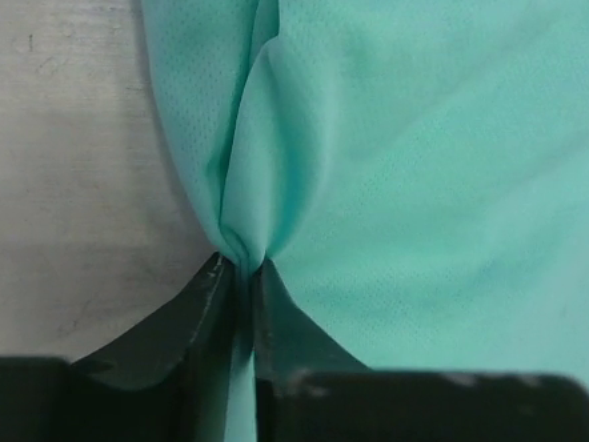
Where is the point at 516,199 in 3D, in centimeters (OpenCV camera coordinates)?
(7.9, -0.8, 19.2)

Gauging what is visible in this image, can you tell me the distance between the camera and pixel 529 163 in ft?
0.619

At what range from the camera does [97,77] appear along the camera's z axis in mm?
115

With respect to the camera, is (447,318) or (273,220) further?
(447,318)

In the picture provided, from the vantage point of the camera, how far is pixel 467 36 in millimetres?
146

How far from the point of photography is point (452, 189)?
174 mm

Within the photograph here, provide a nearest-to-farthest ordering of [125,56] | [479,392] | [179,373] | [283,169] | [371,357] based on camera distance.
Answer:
[479,392] → [179,373] → [125,56] → [283,169] → [371,357]

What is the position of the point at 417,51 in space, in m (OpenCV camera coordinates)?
(0.033, -0.045, 0.141)

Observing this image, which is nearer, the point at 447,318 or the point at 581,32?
the point at 581,32

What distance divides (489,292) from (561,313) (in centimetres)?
5.3

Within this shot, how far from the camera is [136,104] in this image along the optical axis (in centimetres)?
12.2

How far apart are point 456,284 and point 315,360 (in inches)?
4.93

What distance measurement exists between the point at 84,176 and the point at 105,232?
16 millimetres

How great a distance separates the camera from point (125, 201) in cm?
13.0

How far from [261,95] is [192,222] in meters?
0.039

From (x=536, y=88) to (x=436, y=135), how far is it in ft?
0.133

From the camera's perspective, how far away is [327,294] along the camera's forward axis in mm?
164

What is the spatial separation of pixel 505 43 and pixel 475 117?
2.3 centimetres

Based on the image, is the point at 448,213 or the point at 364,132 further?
the point at 448,213

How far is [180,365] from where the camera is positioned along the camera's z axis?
0.073m

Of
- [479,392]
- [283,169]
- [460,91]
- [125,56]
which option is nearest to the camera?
[479,392]

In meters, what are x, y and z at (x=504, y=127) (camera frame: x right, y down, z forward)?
(0.069, -0.031, 0.175)

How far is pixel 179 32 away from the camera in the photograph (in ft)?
0.384
